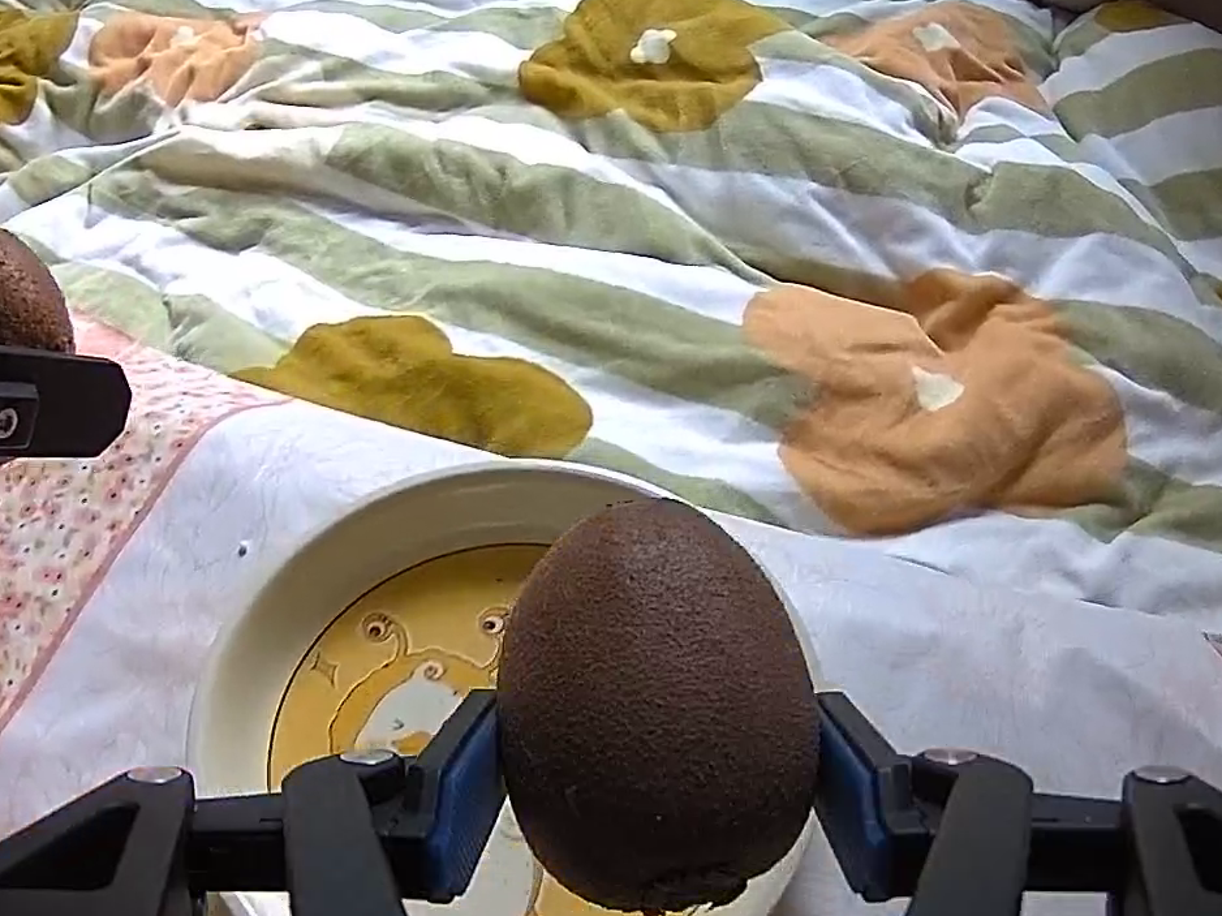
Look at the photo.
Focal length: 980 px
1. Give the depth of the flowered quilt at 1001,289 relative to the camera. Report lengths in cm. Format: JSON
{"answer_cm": 71.3}
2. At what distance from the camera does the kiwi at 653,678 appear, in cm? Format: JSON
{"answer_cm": 12.0}
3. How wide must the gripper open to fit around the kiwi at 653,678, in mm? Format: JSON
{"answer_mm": 42}
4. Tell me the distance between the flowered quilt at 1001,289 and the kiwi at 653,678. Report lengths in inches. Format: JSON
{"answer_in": 26.7}
